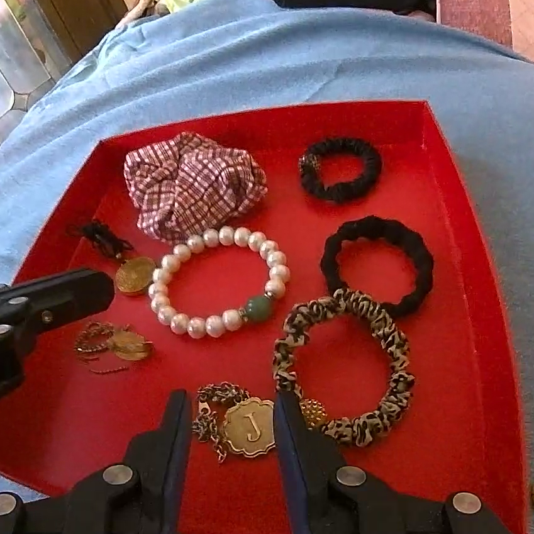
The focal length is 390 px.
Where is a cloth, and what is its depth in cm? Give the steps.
Location: (185, 183)
Opposite edges: (135, 204), (254, 160)
Size in the image = √((254 - 135)² + (204 - 160)²) = 127 px
True size ≈ 7.2 cm
Distance = focal length · true size / size in the image = 390 · 7.2 / 127 = 22.1 cm
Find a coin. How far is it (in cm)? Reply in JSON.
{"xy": [133, 277], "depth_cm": 20.9}
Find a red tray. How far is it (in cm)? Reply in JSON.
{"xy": [70, 422], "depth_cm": 17.1}
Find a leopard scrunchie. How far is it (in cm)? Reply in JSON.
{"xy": [360, 431], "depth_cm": 12.7}
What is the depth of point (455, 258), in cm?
16.4
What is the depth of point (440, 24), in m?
0.311
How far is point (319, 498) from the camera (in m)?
0.070
